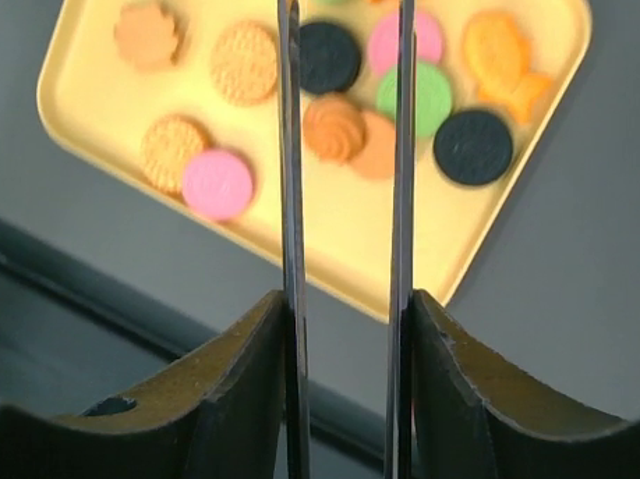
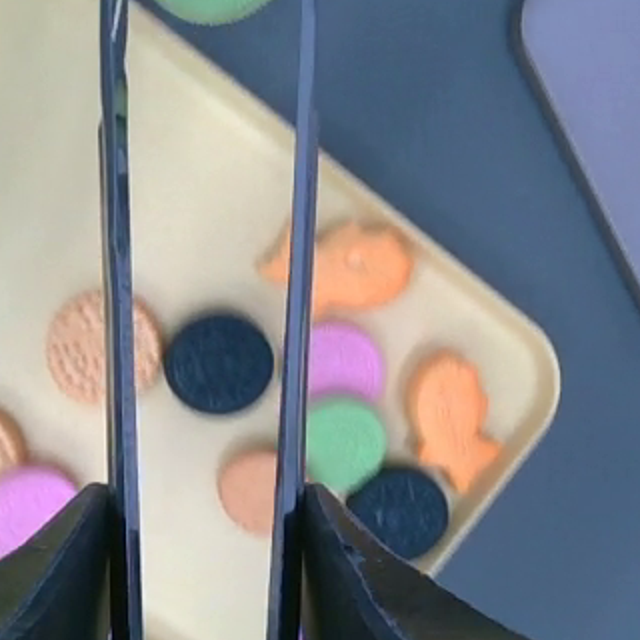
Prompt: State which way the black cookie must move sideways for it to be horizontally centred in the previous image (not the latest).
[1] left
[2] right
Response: 1

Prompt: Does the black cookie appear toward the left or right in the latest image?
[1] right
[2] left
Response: 2

